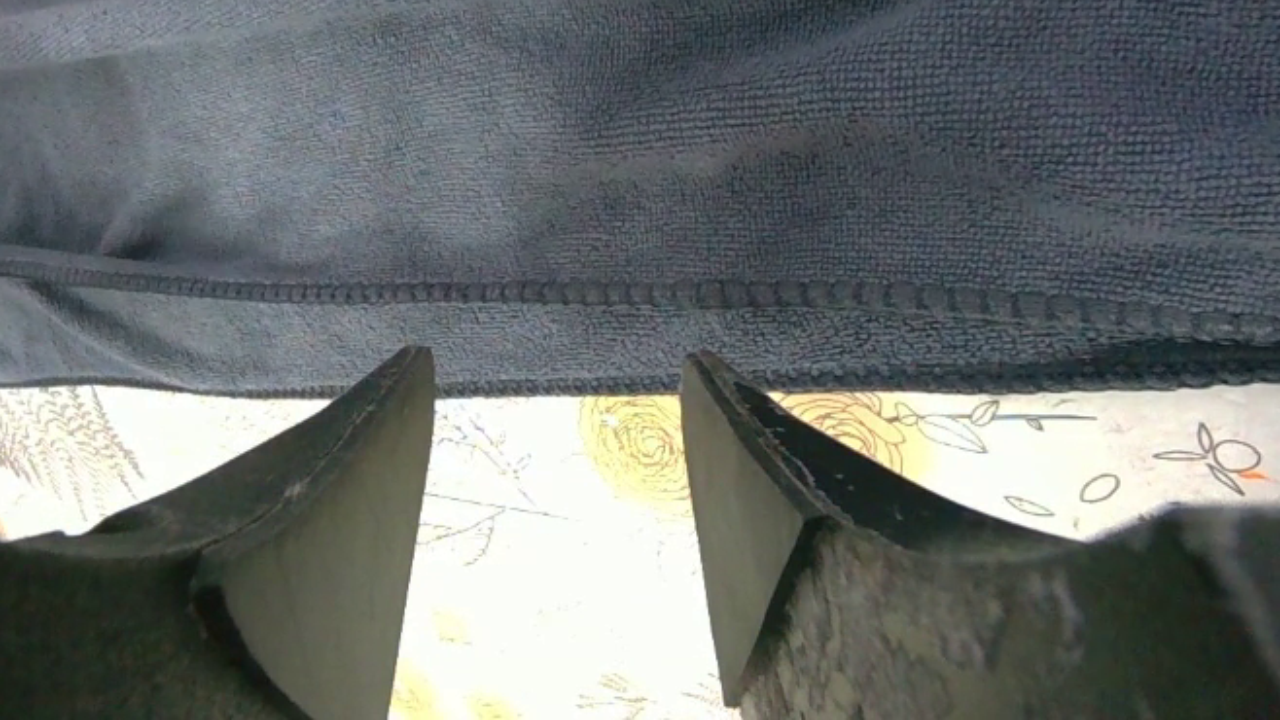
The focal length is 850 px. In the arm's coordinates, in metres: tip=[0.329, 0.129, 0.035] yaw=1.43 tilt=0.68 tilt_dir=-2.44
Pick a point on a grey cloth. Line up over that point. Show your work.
Grey cloth: pixel (853, 86)
Where the gripper would land: (633, 293)
Offset right in the picture ≈ 0.037 m
Offset up in the picture ≈ 0.047 m
Picture right, in the arm's axes = (cos(yaw), sin(yaw)) = (cos(1.43), sin(1.43)) = (0.140, 0.990)
Picture up, in the arm's axes = (-sin(yaw), cos(yaw)) = (-0.990, 0.140)
Move = offset right × picture right + offset up × picture up = 0.037 × (0.140, 0.990) + 0.047 × (-0.990, 0.140) = (-0.041, 0.043) m
New position = tip + move = (0.329, 0.129) + (-0.041, 0.043) = (0.288, 0.172) m
Length of the move = √((-0.041)² + 0.043²) = 0.059 m
Lined up to begin with (within 0.02 m)? 0.059 ≥ 0.02, so no
